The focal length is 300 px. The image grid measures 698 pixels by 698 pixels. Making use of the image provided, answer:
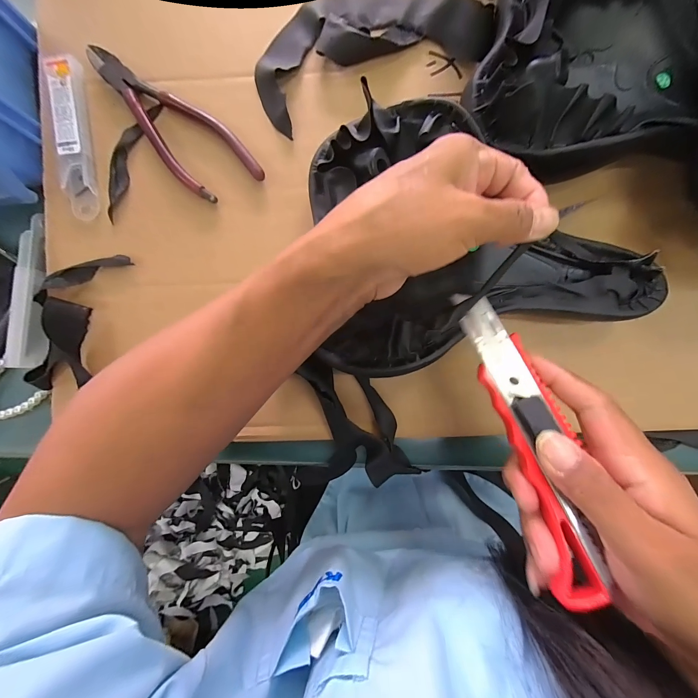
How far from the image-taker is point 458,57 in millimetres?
240

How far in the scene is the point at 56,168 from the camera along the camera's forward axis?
0.809ft

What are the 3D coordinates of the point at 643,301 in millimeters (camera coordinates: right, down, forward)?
(200, -32, 205)

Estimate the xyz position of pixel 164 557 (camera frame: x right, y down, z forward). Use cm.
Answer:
(-55.4, 62.6, 90.7)

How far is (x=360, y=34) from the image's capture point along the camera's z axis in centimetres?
23.1

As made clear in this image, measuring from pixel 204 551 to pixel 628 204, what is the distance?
125.7 cm

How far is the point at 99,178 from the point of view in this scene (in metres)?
0.250

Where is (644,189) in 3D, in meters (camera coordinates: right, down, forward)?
(0.226, -0.122, 0.231)

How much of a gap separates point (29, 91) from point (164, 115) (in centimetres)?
12.2

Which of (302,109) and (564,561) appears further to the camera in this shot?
(302,109)

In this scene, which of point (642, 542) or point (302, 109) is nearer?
point (642, 542)

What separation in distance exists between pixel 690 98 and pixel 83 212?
449 millimetres

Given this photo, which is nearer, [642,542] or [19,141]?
[642,542]

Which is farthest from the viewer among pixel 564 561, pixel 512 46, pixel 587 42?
pixel 587 42

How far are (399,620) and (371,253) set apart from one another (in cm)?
19.2

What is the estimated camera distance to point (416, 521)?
1.091 ft

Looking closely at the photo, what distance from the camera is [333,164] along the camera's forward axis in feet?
0.597

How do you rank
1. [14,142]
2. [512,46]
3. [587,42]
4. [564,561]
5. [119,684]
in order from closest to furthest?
1. [119,684]
2. [564,561]
3. [512,46]
4. [587,42]
5. [14,142]

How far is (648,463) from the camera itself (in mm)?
135

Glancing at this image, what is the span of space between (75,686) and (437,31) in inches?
16.45

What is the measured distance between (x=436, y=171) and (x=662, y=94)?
209mm

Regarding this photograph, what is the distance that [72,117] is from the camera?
0.240 m

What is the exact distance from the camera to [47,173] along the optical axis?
0.250 metres
